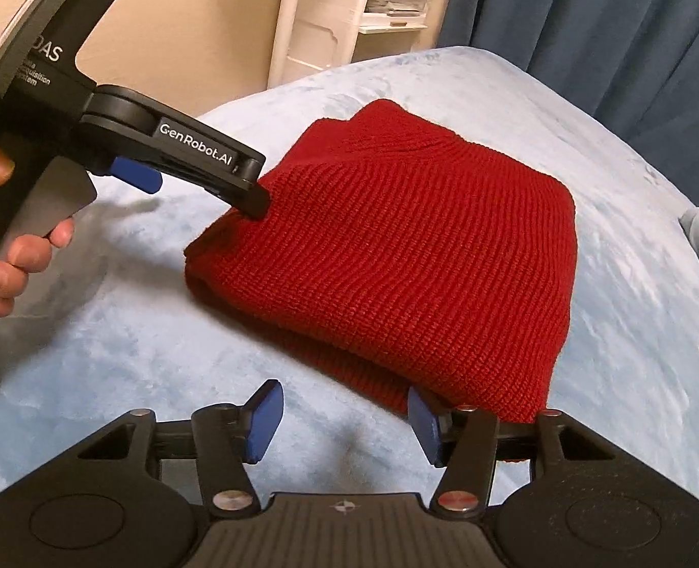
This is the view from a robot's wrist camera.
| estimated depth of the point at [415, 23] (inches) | 40.6 |
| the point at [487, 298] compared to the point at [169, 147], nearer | point at [169, 147] |
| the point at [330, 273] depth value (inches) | 8.4 |
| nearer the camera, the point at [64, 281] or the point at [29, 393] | point at [29, 393] |
